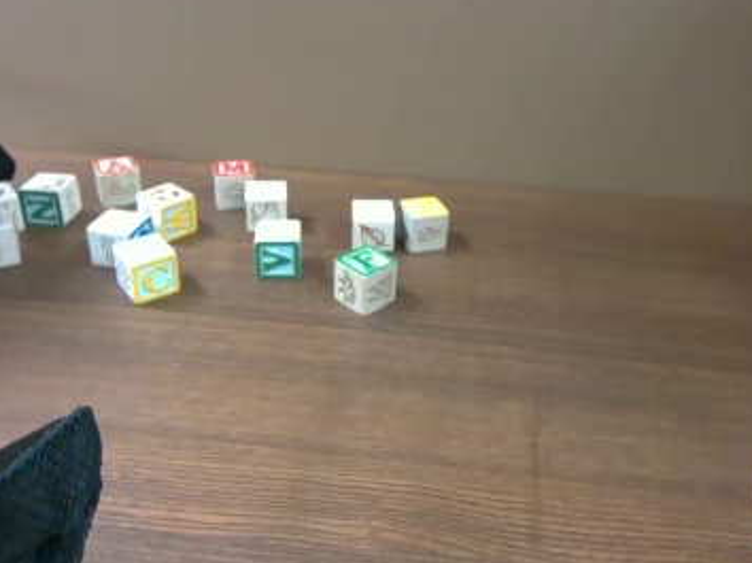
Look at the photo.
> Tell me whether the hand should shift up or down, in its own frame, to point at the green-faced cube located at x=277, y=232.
To aim directly at the green-faced cube located at x=277, y=232, the end effector must shift, in its own frame, down.
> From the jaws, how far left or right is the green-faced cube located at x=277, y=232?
To be in line with the green-faced cube located at x=277, y=232, the fingertips should slide 10.8 centimetres left.
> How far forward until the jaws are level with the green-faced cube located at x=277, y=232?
Along where the gripper points, the separation between its tips and the green-faced cube located at x=277, y=232 is 34.6 centimetres.
